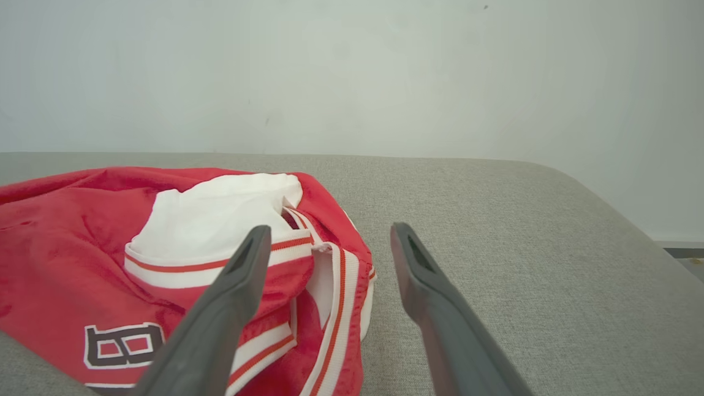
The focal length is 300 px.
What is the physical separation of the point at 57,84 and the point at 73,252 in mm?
598

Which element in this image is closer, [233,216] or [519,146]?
[233,216]

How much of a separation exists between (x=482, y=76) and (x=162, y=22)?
0.591 meters

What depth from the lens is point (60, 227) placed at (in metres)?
0.214

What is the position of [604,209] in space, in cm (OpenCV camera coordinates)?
(31.9, 1.5, 38.2)

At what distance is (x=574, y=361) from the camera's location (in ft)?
0.618

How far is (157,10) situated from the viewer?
52.9 centimetres

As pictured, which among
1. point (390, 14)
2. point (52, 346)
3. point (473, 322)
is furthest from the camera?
point (390, 14)

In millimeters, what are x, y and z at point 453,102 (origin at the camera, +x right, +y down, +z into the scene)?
(199, -186, 615)

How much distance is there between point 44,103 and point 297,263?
773 mm

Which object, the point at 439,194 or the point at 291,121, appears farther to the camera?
the point at 291,121

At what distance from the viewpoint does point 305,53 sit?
57.0 centimetres

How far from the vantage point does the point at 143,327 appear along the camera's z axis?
173 millimetres

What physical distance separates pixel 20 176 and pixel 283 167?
337mm

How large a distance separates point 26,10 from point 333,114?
58.7 cm

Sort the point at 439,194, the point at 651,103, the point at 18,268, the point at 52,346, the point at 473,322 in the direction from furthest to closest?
the point at 651,103
the point at 439,194
the point at 18,268
the point at 52,346
the point at 473,322

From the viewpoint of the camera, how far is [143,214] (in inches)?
9.63

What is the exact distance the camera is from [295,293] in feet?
0.529

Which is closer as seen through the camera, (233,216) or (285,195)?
(233,216)

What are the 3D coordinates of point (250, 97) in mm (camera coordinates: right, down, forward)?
(-200, -198, 603)

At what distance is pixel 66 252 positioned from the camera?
0.201m

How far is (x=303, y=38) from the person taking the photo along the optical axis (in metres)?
0.558

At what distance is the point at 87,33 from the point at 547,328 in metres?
0.809
